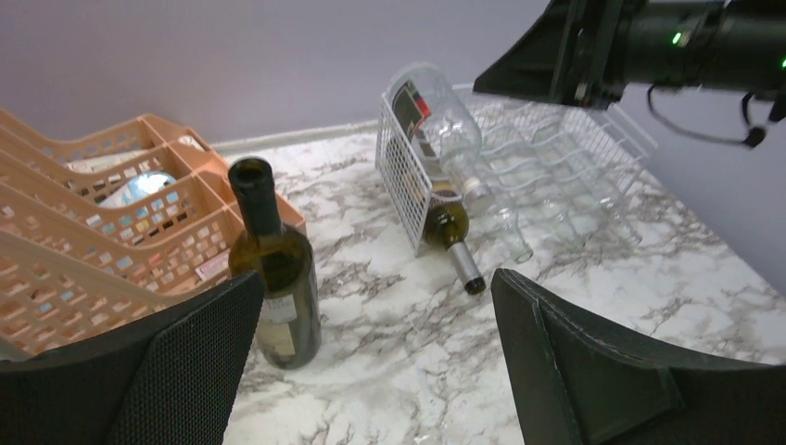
### If the arm on the image's left takes whichever of the two is further left, which does it take, the dark bottle located at (450, 227) or the upright bottle located at (279, 279)?
the upright bottle

### To shift the view from the dark bottle located at (450, 227) toward the upright bottle located at (279, 279), should the camera pan left or right?
left

